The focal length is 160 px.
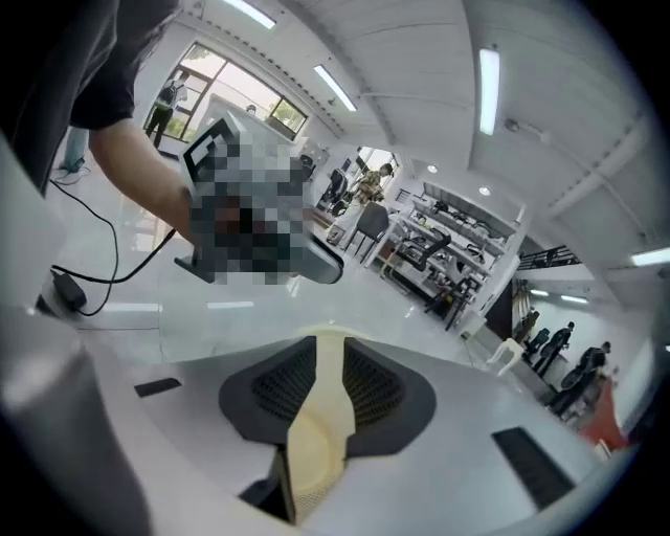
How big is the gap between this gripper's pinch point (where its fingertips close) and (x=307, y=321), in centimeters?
57.5

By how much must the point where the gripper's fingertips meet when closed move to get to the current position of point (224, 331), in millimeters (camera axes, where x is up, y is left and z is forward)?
(-151, 312, 286)

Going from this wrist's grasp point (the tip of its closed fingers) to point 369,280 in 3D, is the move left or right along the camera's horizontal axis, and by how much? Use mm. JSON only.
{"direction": "right", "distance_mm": 423}

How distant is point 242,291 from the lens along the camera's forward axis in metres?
0.598

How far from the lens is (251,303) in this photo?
56.7 centimetres

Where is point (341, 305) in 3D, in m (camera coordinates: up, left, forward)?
(-0.253, -0.055, 0.913)

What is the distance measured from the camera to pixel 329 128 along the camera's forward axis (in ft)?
13.258

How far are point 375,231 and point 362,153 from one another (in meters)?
5.581

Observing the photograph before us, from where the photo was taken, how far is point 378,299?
1326 mm

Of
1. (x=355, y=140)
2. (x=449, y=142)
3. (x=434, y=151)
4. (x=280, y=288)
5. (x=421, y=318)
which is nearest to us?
(x=280, y=288)

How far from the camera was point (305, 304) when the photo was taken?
0.745 metres

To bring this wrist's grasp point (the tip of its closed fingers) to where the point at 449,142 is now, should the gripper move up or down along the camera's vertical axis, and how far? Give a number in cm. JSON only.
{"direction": "up", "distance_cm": 243.1}

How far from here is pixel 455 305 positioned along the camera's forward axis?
1.956 m

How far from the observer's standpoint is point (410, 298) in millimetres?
2055

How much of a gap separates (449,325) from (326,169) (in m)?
4.968

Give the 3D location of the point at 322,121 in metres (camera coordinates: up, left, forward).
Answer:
(4.218, 0.283, 3.815)

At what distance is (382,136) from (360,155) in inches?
100.81

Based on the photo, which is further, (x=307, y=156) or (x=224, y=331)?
(x=307, y=156)

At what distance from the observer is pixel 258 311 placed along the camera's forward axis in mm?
546

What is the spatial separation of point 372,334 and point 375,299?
0.532 metres

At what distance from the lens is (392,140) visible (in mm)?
3316

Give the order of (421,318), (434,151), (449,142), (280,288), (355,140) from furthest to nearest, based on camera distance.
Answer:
(355,140)
(434,151)
(449,142)
(421,318)
(280,288)

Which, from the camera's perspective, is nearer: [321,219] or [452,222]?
[452,222]

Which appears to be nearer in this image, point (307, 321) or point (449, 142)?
point (307, 321)

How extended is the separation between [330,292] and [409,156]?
4.036 metres

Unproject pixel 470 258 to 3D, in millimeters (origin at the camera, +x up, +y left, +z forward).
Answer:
(69, -2202, 2048)

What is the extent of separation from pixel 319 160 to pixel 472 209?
4048 mm
